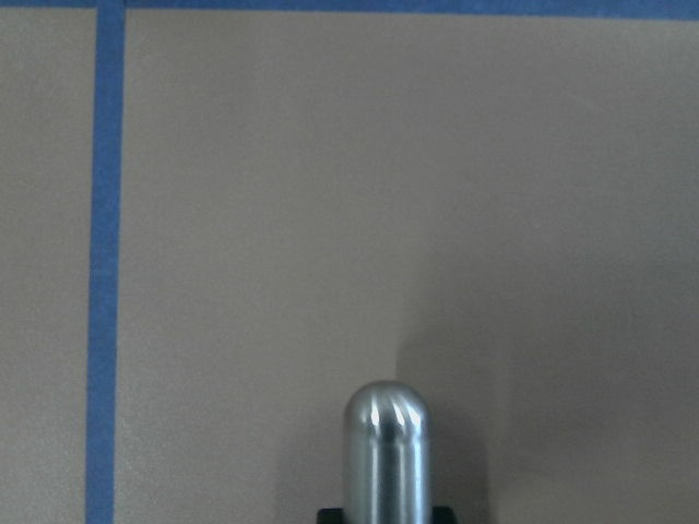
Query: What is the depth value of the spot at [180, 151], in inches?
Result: I'd estimate 6.7 inches.
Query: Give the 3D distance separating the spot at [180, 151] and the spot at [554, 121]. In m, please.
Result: It's about 0.123 meters.
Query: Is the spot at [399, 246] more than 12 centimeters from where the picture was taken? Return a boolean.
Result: true
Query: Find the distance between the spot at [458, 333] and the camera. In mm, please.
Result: Somewhere near 167 millimeters.
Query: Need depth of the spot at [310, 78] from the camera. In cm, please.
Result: Depth: 16.7 centimeters.
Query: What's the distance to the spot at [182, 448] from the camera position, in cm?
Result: Somewhere near 17.2 centimeters.
